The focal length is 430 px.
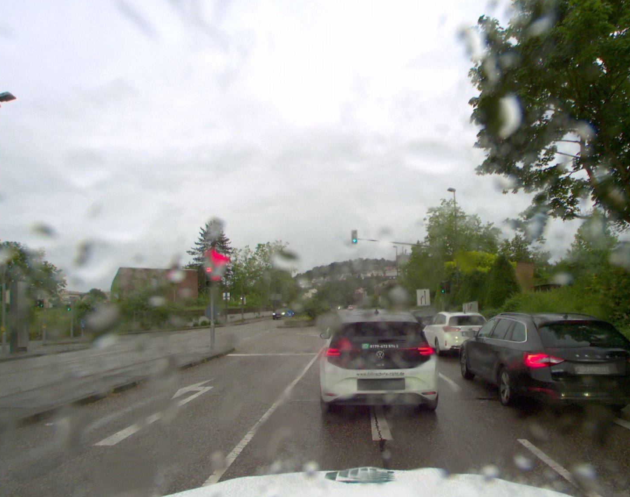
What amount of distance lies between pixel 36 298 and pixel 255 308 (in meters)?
40.6

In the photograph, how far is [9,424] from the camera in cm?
573

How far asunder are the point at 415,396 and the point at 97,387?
6.10m

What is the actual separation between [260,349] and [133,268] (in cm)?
6800

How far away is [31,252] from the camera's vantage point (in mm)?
76818

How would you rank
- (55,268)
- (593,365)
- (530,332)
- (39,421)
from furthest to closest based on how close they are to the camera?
1. (55,268)
2. (39,421)
3. (530,332)
4. (593,365)

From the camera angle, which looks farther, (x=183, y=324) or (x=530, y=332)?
(x=183, y=324)

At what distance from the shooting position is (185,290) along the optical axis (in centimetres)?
8116

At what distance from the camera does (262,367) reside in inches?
451

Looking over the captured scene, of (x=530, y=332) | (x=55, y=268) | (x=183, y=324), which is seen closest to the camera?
(x=530, y=332)

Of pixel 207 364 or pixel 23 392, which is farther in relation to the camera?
pixel 207 364

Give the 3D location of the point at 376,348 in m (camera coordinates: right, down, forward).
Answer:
(0.89, 1.41, 5.82)

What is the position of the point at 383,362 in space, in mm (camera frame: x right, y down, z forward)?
(959, 1570, 5702)

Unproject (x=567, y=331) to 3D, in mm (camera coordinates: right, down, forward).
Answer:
(3399, 1098, 5343)

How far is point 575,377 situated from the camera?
5.19 meters

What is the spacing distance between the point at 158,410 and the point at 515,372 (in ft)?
17.9

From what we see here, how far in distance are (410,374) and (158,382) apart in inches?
246

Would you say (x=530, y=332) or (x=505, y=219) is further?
(x=505, y=219)

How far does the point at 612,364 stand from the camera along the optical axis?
5.12m

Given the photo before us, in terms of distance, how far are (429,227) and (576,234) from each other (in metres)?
17.9

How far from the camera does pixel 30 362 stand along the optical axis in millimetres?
15023

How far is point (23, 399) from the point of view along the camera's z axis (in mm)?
7257

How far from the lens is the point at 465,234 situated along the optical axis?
54.1 m
